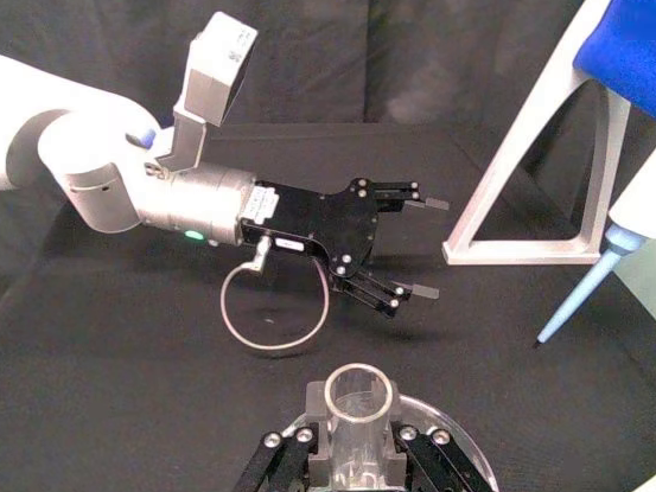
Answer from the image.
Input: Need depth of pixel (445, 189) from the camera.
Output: 60.7 centimeters.
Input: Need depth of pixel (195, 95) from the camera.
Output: 23.7 centimeters.
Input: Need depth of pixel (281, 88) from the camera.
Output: 71.8 centimeters.
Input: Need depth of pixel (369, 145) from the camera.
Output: 69.8 centimeters.
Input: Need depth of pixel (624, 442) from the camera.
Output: 34.4 centimeters.
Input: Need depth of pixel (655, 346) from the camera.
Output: 41.1 centimeters.
